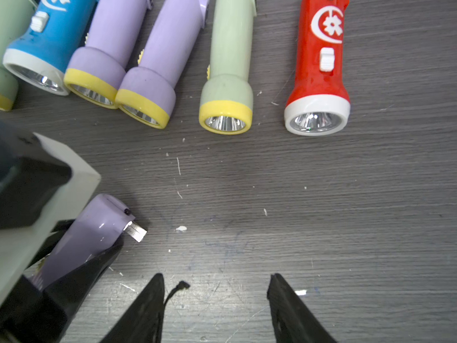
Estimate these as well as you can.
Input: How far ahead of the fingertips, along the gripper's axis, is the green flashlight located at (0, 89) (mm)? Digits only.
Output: 132
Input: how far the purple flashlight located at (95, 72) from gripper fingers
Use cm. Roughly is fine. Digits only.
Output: 18
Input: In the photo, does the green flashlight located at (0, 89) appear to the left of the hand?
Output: Yep
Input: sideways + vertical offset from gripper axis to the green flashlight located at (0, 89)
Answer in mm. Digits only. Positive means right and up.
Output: [-212, 73]
